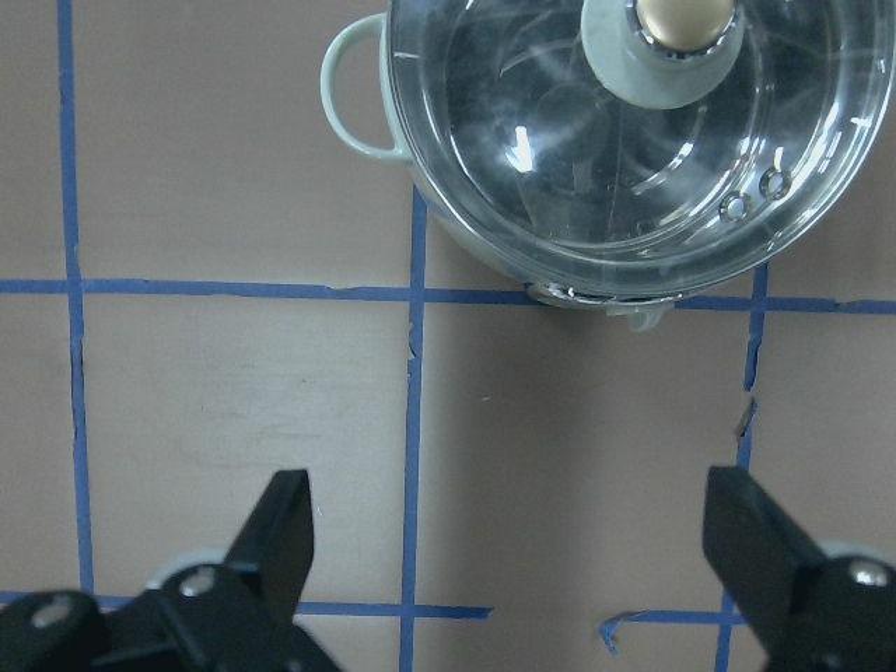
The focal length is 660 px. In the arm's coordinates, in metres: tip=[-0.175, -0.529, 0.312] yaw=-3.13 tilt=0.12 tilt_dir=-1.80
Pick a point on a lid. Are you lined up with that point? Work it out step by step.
Lid: at (658, 97)
Going straight down, the gripper lands at: (473, 349)
Offset right in the image ≈ 0.075 m
Offset up in the image ≈ 0.127 m
Image right, in the arm's axes = (cos(yaw), sin(yaw)) = (cos(-3.13), sin(-3.13)) = (-1.000, -0.012)
Image up, in the arm's axes = (-sin(yaw), cos(yaw)) = (0.012, -1.000)
Move = offset right × image right + offset up × image up = 0.075 × (-1.000, -0.012) + 0.127 × (0.012, -1.000) = (-0.073, -0.128) m
New position = tip + move = (-0.175, -0.529) + (-0.073, -0.128) = (-0.248, -0.657) m
Length of the move = √((-0.073)² + (-0.128)²) = 0.147 m
Lined up (within 0.02 m)? 0.147 ≥ 0.02, so no
